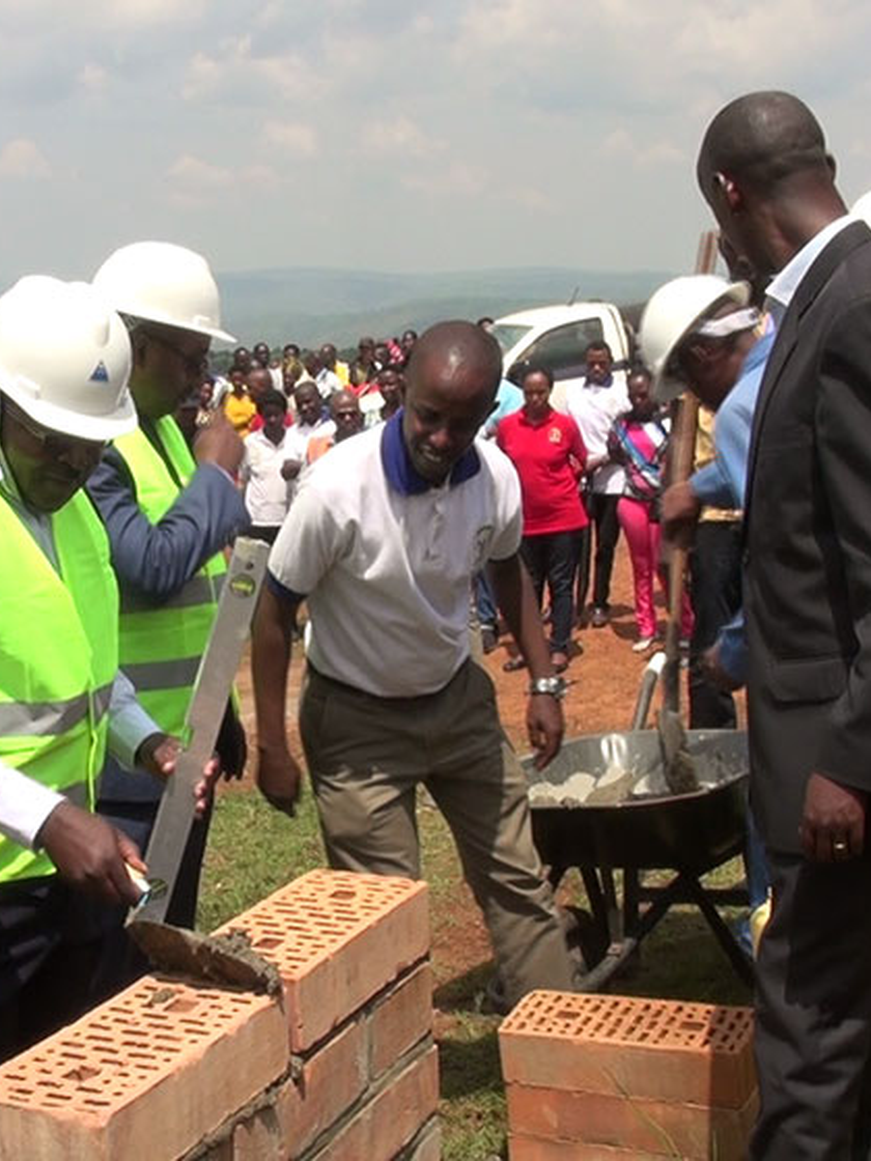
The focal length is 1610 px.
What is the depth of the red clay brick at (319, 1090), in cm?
281.6
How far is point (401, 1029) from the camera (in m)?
3.129
